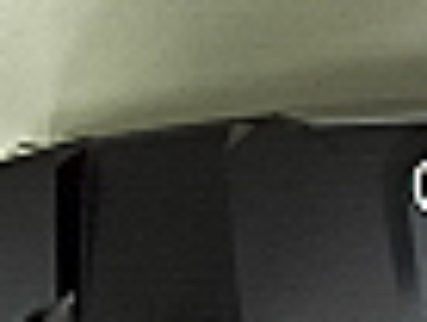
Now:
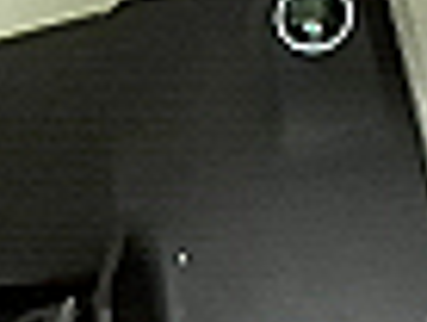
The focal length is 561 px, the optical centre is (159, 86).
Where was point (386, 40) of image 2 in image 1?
out of view
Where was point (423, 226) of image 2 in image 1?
out of view
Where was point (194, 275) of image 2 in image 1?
out of view
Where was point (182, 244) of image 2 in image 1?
out of view
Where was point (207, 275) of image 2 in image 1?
out of view
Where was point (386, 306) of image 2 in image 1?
out of view
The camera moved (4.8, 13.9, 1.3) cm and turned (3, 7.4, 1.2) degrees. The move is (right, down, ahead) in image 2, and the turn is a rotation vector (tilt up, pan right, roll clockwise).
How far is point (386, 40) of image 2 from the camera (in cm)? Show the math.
In image 1: out of view, so can't triangulate
Estimated depth ~ 38.7 cm
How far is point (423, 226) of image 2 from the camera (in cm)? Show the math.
In image 1: out of view, so can't triangulate
Estimated depth ~ 36.3 cm
